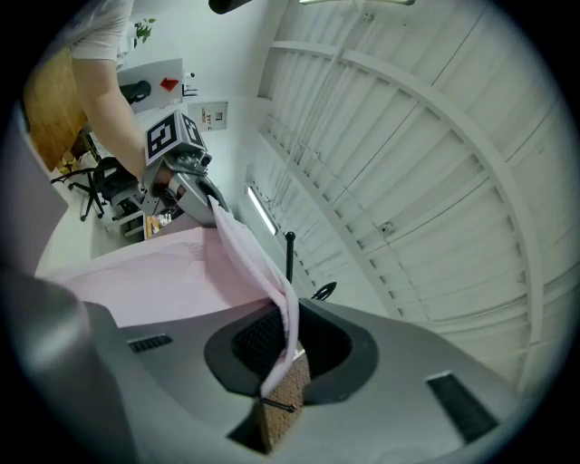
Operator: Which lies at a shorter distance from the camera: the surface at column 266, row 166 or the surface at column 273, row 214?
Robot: The surface at column 266, row 166
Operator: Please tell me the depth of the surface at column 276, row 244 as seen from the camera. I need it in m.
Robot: About 3.06m
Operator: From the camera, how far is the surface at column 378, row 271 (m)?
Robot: About 1.38m
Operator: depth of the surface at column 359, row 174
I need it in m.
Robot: About 1.21m
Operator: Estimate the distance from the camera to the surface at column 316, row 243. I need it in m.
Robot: About 2.14m
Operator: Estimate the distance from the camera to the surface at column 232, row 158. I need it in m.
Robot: About 2.40m
